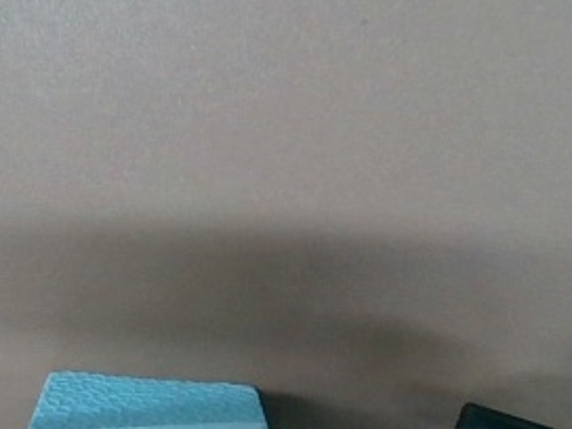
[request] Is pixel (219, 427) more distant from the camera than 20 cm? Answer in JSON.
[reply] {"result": false}
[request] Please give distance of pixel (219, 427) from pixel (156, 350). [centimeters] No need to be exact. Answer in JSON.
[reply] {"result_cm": 6}
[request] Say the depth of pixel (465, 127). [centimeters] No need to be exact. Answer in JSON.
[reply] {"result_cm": 23}
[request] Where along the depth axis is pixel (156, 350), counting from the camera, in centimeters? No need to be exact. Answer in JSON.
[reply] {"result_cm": 23}
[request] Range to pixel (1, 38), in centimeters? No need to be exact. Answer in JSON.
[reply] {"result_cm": 21}
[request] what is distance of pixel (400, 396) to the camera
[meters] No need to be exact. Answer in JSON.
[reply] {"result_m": 0.24}
